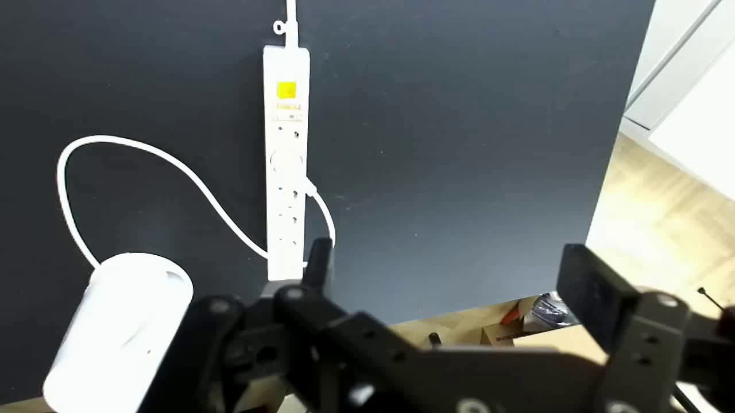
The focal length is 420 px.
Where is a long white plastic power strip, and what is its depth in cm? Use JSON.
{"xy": [287, 61], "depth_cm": 46.2}
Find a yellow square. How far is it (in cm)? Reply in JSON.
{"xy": [287, 86], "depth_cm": 47.3}
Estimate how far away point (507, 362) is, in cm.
9.2
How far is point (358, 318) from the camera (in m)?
0.097
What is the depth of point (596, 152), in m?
0.657
